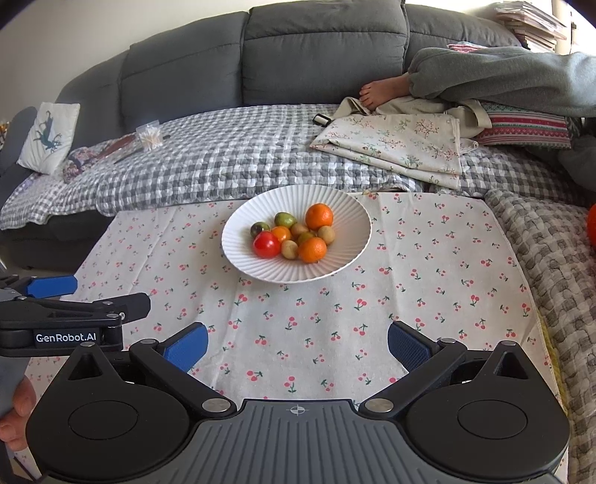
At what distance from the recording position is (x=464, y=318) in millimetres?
296

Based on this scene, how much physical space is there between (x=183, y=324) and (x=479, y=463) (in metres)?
0.369

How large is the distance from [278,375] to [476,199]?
44.7 centimetres

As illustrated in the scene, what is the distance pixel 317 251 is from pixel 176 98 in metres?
0.949

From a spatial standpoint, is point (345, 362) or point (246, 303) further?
point (246, 303)

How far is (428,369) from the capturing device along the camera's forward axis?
0.069 m

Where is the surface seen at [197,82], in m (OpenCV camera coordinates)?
(-0.386, -0.664, 0.848)

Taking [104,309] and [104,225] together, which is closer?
[104,309]

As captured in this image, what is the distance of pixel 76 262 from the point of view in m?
0.725

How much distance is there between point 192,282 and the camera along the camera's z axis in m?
0.397

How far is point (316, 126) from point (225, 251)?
1.555ft

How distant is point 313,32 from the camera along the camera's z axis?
2.369ft

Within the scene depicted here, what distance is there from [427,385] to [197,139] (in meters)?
0.752

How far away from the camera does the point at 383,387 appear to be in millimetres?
258

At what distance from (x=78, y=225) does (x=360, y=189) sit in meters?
0.786

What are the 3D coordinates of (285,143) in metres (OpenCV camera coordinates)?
(-0.029, -0.249, 0.571)

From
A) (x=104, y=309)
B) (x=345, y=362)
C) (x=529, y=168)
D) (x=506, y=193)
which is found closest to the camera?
(x=104, y=309)

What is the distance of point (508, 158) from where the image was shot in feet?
1.541

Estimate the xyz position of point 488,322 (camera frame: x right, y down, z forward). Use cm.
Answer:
(23.6, 8.0, 28.2)

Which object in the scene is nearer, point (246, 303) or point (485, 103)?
point (246, 303)

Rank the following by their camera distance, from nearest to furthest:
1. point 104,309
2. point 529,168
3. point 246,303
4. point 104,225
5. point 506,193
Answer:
point 104,309 → point 246,303 → point 506,193 → point 529,168 → point 104,225

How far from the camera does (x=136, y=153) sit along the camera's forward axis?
71.1 cm

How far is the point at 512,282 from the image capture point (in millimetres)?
299
